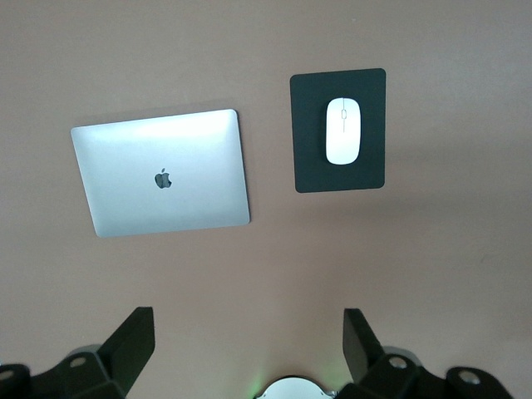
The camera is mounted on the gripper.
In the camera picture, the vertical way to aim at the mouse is up.
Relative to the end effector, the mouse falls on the right.
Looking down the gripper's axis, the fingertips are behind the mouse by 40.3 cm.
